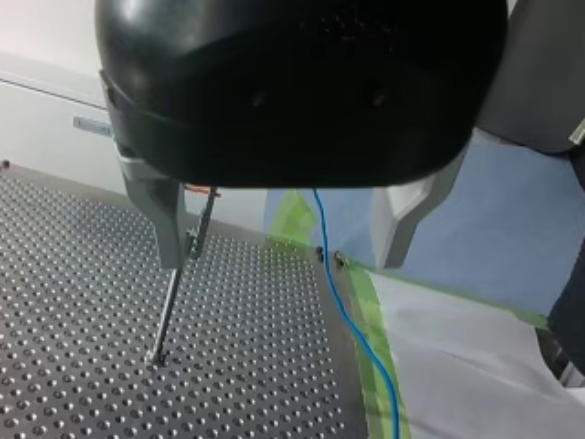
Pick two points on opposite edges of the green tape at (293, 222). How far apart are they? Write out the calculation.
True size ~ 6.4 cm
Opposite edges: (277, 212), (314, 222)
Size in the image = sqrt((314 - 277)**2 + (222 - 212)**2) = 38 px
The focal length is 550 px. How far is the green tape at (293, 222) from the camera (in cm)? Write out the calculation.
Distance = focal length * true size / size in the image = 550 * 6.4 / 38 = 92.6 cm
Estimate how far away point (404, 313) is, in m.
0.74
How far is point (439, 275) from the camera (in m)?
1.01
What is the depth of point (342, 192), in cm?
116.4
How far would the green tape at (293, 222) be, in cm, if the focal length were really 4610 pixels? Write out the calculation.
Distance = focal length * true size / size in the image = 4610 * 6.4 / 38 = 776.4 cm
